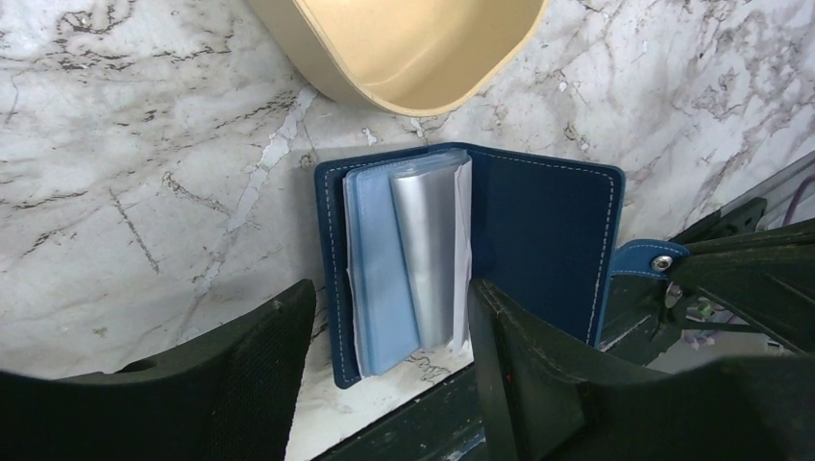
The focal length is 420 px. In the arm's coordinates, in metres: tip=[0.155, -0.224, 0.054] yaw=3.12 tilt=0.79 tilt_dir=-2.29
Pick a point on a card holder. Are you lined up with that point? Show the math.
Card holder: pixel (544, 218)
Going straight down, the gripper lands at: (363, 268)
Gap right in the picture ≈ 0.063 m
Gap up in the picture ≈ 0.020 m
Picture right, in the arm's axes = (cos(yaw), sin(yaw)) = (cos(3.12), sin(3.12)) = (-1.000, 0.022)
Picture up, in the arm's axes = (-sin(yaw), cos(yaw)) = (-0.022, -1.000)
Move = gap right × picture right + gap up × picture up = 0.063 × (-1.000, 0.022) + 0.020 × (-0.022, -1.000) = (-0.063, -0.019) m
New position = tip + move = (0.155, -0.224) + (-0.063, -0.019) = (0.092, -0.243) m
Length of the move = √((-0.063)² + (-0.019)²) = 0.066 m
Lined up (within 0.02 m)? 0.066 ≥ 0.02, so no
